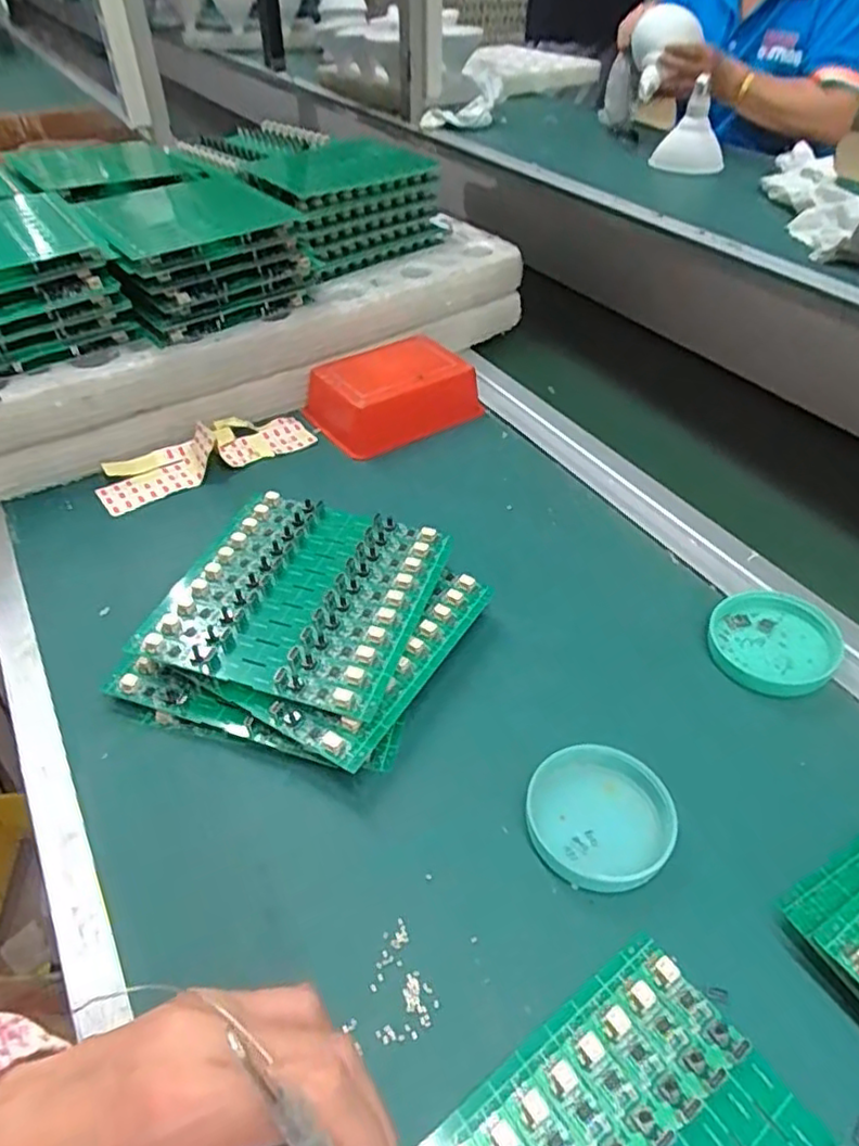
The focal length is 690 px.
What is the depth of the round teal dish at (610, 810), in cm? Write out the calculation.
Opposite edges: (525, 819), (678, 819)
Real span: about 6.9 cm
Span in pixels = 678 - 525 = 153 px
Depth = focal length * real span / span in pixels = 690 * 6.9 / 153 = 31.1 cm
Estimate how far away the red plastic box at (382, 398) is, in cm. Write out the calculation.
Opposite edges: (308, 421), (474, 369)
Real span: about 14.0 cm
Span in pixels = sqrt((474 - 308)^2 + (421 - 369)^2) = 174 px
Depth = focal length * real span / span in pixels = 690 * 14.0 / 174 = 55.5 cm
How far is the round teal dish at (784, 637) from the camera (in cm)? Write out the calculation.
Opposite edges: (706, 642), (844, 642)
Real span: about 7.7 cm
Span in pixels = 844 - 706 = 138 px
Depth = focal length * real span / span in pixels = 690 * 7.7 / 138 = 38.5 cm
